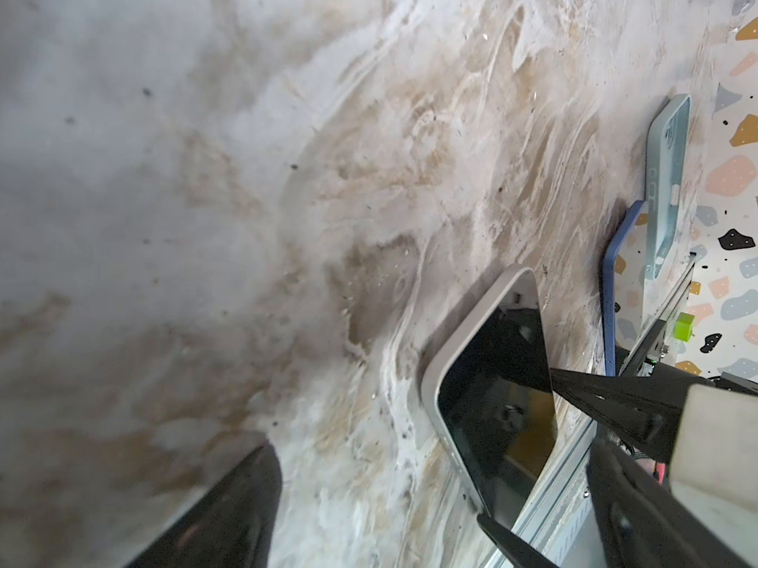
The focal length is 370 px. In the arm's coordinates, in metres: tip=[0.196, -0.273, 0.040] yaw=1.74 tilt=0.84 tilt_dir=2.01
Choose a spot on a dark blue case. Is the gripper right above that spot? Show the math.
Dark blue case: pixel (616, 276)
Going straight down, the gripper lands at: (352, 412)
Gap right in the picture ≈ 0.221 m
Gap up in the picture ≈ -0.009 m, after correcting for the viewing angle (in raw pixels, the point is above the landing spot)
Picture right, in the arm's axes = (cos(yaw), sin(yaw)) = (cos(1.74), sin(1.74)) = (-0.168, 0.986)
Picture up, in the arm's axes = (-sin(yaw), cos(yaw)) = (-0.986, -0.168)
Move = gap right × picture right + gap up × picture up = 0.221 × (-0.168, 0.986) + (-0.009) × (-0.986, -0.168) = (-0.028, 0.219) m
Target = tip + move = (0.196, -0.273) + (-0.028, 0.219) = (0.168, -0.054) m
Length of the move = √((-0.028)² + 0.219²) = 0.221 m
Lined up (within 0.02 m)? 0.221 ≥ 0.02, so no
